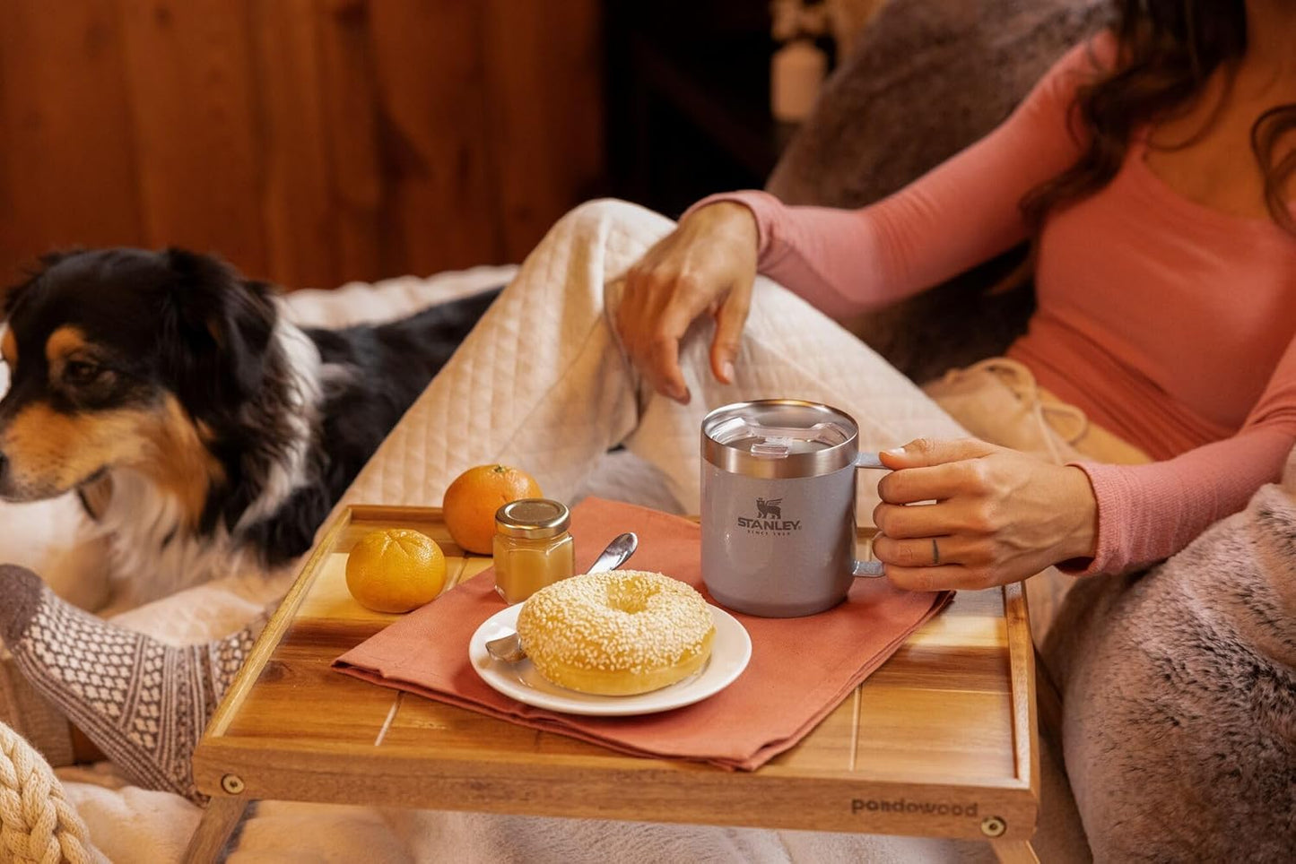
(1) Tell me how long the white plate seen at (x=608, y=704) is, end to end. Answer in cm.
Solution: 14 cm
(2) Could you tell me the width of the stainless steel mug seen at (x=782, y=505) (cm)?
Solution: 9 cm
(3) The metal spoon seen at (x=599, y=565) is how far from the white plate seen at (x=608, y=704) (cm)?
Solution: 16 cm
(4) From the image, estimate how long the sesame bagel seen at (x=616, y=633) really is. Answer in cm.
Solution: 11 cm
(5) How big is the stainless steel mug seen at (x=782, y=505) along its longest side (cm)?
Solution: 12 cm
